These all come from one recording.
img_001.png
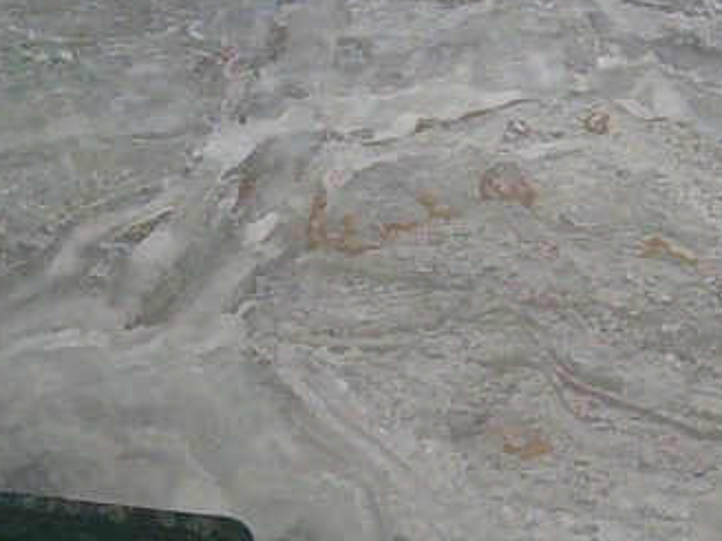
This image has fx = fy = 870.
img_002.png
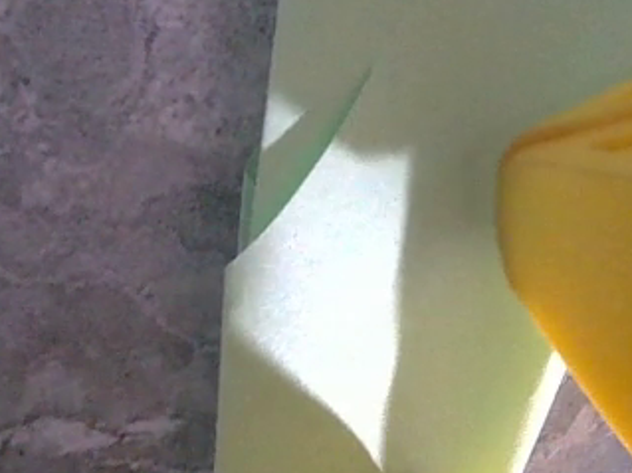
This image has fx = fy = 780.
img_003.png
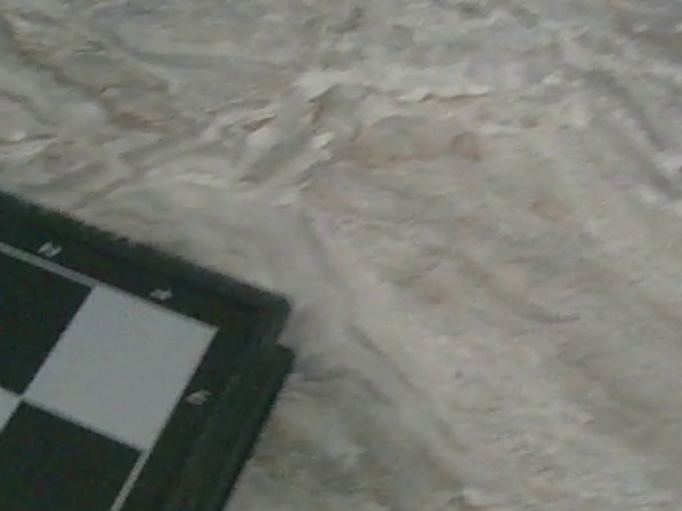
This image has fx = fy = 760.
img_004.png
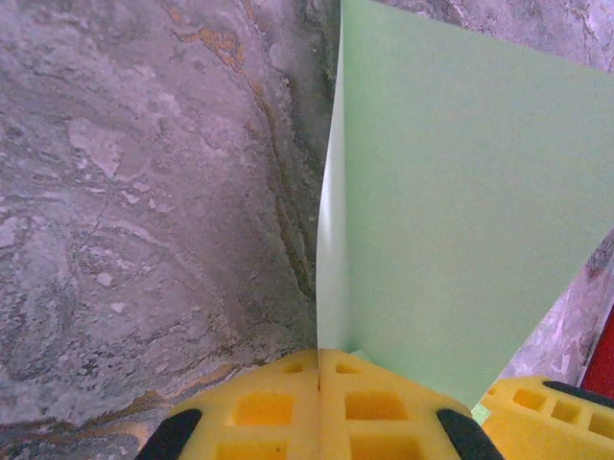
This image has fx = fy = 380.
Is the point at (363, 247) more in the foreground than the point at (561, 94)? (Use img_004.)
no
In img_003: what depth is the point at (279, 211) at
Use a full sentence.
Along the camera's viewing axis, the point at (279, 211) is 306 mm out.
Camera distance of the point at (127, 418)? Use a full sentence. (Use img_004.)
The point at (127, 418) appears at a camera distance of 84 mm.
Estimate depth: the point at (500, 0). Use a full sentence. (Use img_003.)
The camera is separated from the point at (500, 0) by 373 mm.
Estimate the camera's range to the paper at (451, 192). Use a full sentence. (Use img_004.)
The z-distance from the camera to the paper at (451, 192) is 94 mm.
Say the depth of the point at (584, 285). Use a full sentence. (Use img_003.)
The point at (584, 285) has a depth from the camera of 290 mm.
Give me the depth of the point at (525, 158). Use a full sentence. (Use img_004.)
As far as I can tell, the point at (525, 158) is 84 mm from the camera.
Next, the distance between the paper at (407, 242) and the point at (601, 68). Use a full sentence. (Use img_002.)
The actual distance between the paper at (407, 242) and the point at (601, 68) is close to 33 mm.
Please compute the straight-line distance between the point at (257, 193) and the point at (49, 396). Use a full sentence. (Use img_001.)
In the real scene, the point at (257, 193) and the point at (49, 396) are separated by 71 mm, point to point.
